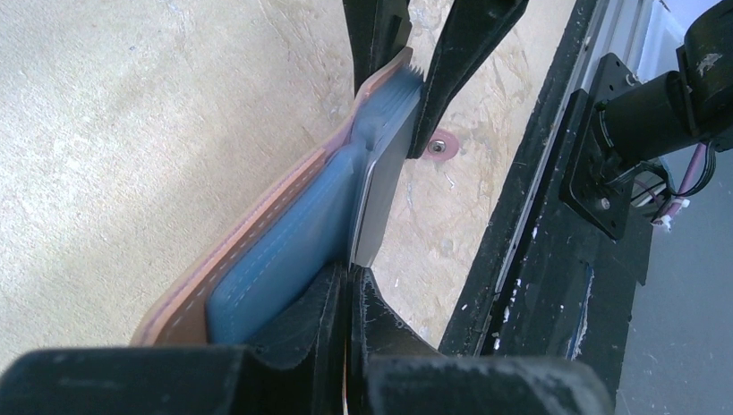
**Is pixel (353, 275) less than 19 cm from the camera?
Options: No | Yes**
Yes

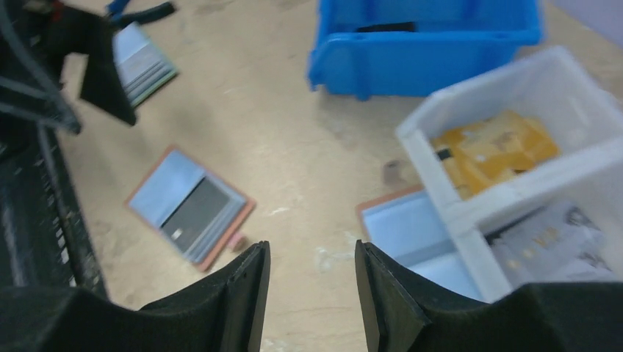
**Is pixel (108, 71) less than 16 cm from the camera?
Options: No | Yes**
No

